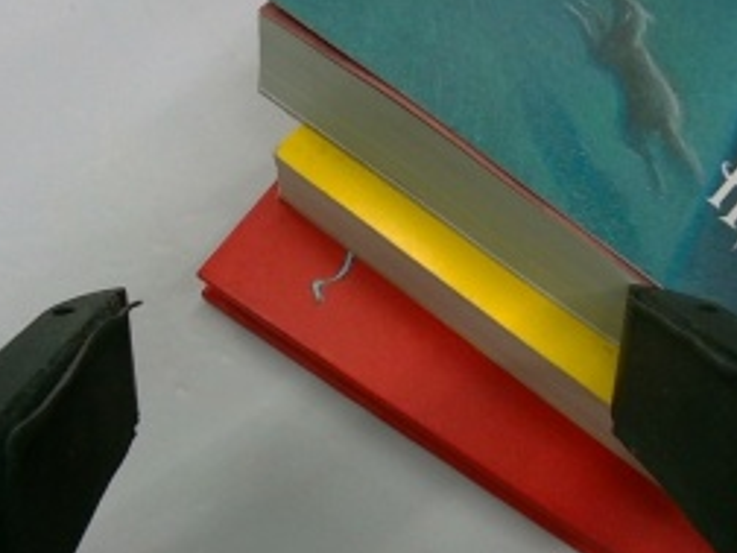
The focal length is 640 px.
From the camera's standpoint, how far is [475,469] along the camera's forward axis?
4.81 inches

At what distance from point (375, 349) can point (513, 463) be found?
1.31 inches

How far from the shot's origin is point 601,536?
0.115 metres

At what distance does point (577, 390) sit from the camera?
11.2 cm

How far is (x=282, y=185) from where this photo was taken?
134mm

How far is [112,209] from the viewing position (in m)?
0.153

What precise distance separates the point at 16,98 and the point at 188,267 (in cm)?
7.6

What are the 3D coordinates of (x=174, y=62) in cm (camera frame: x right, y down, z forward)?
(-5.4, -5.9, 17.3)

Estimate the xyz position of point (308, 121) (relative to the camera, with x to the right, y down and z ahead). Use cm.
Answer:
(-1.2, -3.1, 12.6)

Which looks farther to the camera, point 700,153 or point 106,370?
point 700,153

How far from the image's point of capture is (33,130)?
16.4cm

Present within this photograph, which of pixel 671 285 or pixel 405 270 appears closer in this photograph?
pixel 671 285

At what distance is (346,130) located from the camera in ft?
0.396

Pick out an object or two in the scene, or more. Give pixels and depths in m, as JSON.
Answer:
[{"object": "red book", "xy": [396, 364], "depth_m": 0.126}, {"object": "yellow book", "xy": [440, 267], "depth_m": 0.116}]

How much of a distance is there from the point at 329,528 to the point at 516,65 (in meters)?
0.093

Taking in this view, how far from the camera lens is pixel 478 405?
0.123 metres

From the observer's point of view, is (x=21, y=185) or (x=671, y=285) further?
(x=21, y=185)

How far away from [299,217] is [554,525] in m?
0.079
